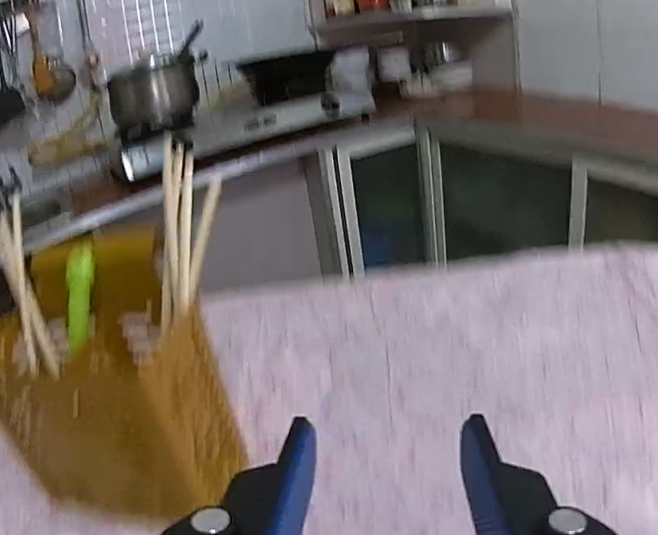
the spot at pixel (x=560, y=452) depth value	28 cm
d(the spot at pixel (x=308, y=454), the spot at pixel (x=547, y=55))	176 cm
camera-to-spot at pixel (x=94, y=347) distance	29 cm
